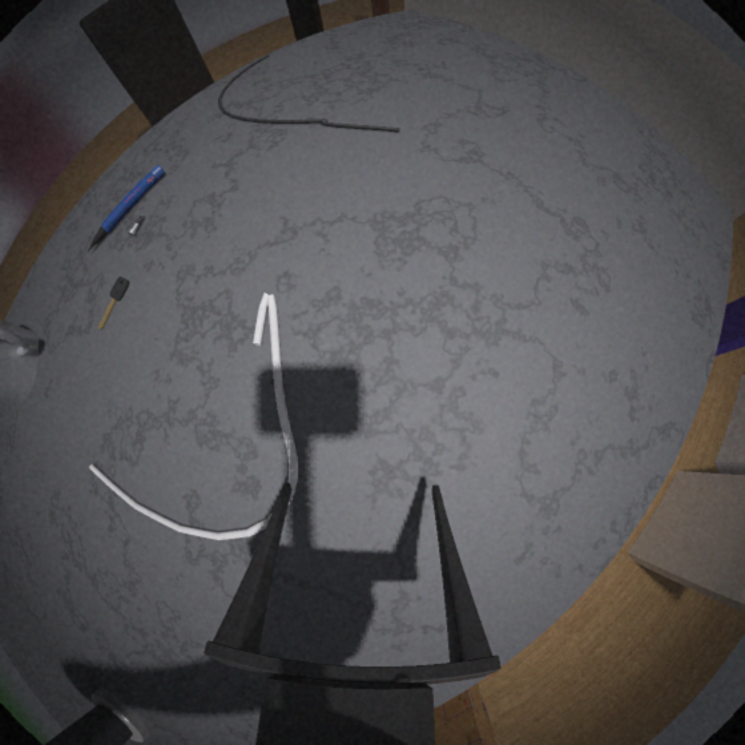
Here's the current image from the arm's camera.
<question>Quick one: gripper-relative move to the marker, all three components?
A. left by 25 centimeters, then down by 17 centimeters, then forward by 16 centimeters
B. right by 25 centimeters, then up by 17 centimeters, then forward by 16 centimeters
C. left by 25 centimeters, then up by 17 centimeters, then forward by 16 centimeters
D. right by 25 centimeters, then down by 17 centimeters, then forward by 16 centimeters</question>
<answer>C. left by 25 centimeters, then up by 17 centimeters, then forward by 16 centimeters</answer>
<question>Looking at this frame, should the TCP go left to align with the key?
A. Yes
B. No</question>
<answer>A. Yes</answer>
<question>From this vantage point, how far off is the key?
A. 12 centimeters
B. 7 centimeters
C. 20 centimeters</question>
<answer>C. 20 centimeters</answer>
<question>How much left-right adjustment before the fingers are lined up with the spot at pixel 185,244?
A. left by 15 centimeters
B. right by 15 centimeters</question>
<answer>A. left by 15 centimeters</answer>
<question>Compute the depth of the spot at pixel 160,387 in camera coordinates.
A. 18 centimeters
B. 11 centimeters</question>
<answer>A. 18 centimeters</answer>
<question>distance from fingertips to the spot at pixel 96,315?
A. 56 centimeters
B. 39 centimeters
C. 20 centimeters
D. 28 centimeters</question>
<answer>D. 28 centimeters</answer>
